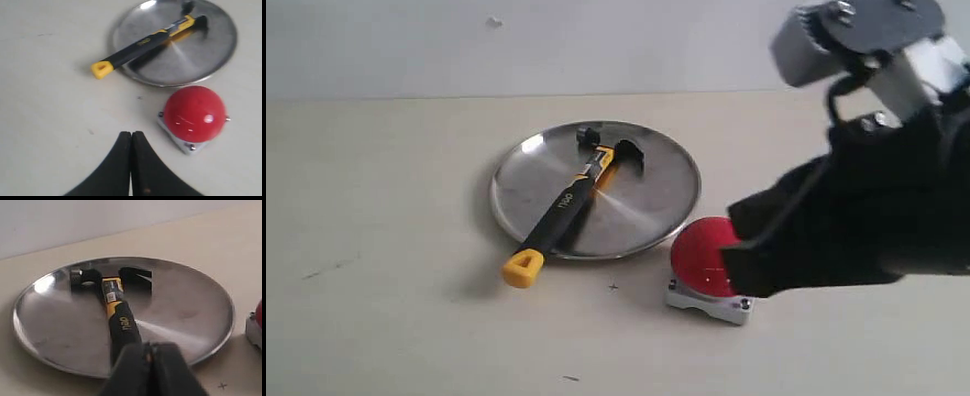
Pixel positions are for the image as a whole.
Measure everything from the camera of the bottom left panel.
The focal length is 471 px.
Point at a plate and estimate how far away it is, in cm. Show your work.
Pixel: (55, 321)
Opposite edges: (15, 331), (230, 298)
Span in the image = √((230 - 15)² + (331 - 298)²) = 218 px
True span ≈ 25.8 cm
Distance = focal length × true span / span in the image = 471 × 25.8 / 218 = 55.7 cm
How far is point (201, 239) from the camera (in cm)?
78.8
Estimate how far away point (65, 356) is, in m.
0.497
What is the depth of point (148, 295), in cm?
60.8
